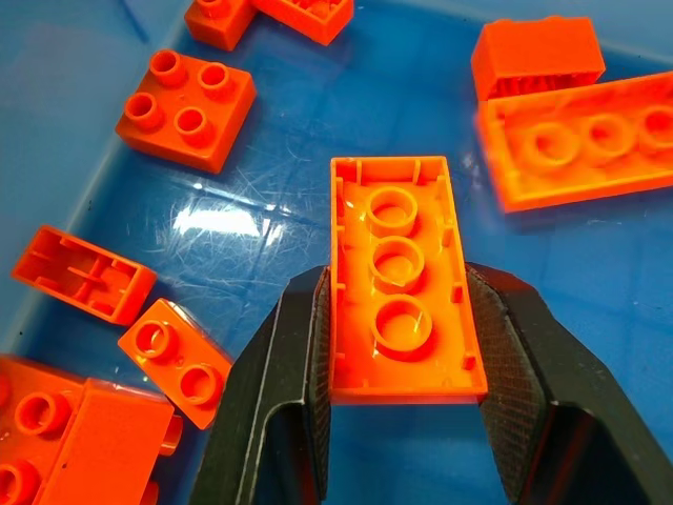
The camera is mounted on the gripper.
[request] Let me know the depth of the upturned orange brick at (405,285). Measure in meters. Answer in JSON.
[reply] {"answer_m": 0.092}
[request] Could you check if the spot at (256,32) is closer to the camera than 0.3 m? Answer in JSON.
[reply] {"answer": true}
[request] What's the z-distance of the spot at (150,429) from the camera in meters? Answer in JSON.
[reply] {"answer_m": 0.094}
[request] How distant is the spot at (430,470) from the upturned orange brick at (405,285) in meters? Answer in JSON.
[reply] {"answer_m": 0.048}
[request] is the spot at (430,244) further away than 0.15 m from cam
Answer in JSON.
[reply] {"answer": false}
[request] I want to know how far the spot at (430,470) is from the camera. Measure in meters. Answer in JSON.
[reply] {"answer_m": 0.101}
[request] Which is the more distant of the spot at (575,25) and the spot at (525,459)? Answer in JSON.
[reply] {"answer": "spot at (575,25)"}
